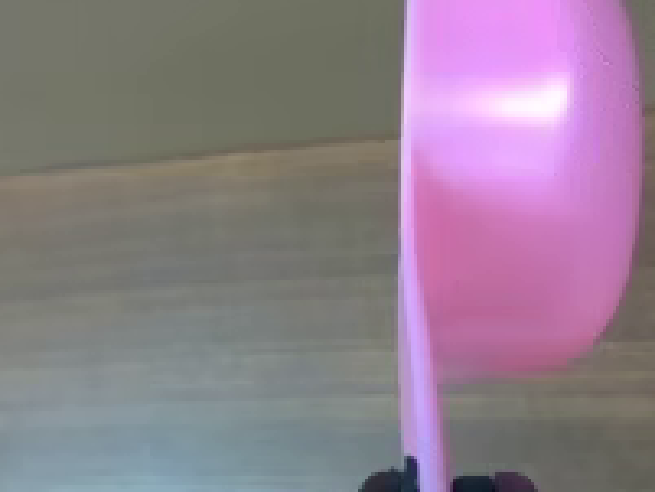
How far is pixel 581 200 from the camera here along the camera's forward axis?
0.445ft

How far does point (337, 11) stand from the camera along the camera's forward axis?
1.767ft

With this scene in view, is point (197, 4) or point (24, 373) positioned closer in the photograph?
point (197, 4)

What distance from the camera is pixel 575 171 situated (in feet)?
0.44

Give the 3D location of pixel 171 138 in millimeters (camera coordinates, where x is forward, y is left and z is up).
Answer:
(667, 95, 68)

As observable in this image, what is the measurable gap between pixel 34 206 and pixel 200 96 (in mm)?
160

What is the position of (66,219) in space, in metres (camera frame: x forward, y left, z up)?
(0.696, 0.163, 0.018)

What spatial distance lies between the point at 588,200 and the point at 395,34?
1.381ft

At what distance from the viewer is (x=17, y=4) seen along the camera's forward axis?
1.932 feet

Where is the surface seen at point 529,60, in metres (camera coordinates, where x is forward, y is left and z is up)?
(0.136, -0.027, 0.024)

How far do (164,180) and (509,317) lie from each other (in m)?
0.55

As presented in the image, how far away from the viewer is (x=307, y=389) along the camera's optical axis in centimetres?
54.7

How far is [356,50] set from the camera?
56.1cm

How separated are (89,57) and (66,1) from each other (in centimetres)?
4.5

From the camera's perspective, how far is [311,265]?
590 millimetres

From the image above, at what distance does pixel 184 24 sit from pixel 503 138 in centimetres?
46.2

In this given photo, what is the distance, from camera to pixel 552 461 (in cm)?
46.9

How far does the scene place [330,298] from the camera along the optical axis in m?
0.57

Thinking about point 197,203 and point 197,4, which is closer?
point 197,4

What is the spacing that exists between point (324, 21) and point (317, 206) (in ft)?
0.38
